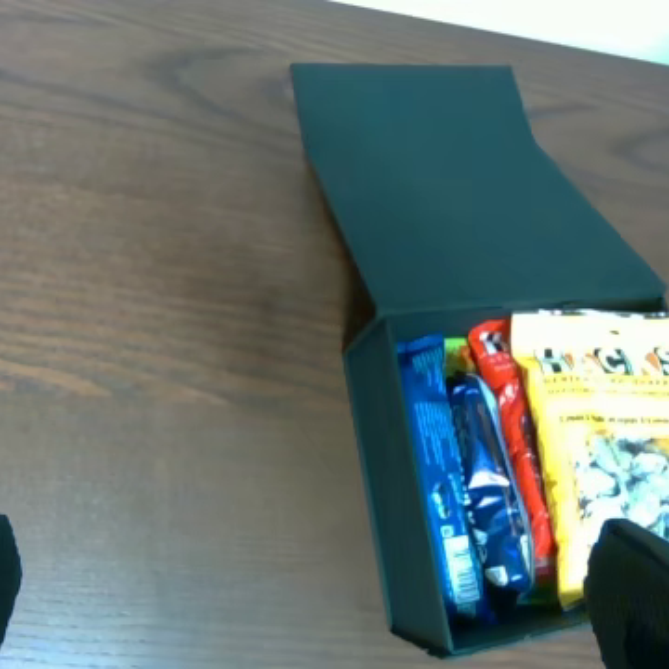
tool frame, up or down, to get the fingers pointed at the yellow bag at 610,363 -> Down.
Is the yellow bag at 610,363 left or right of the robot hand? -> Right.
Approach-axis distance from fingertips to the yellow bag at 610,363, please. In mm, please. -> About 250 millimetres.
